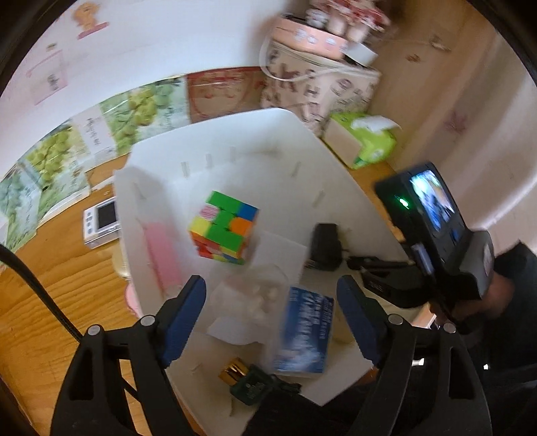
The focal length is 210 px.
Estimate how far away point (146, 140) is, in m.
0.205
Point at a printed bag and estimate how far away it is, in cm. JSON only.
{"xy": [315, 96], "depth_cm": 29.7}
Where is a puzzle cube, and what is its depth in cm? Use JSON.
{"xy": [221, 230], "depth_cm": 20.5}
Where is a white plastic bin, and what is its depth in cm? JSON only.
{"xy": [260, 158], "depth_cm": 33.4}
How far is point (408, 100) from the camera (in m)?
0.291
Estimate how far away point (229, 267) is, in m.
0.245
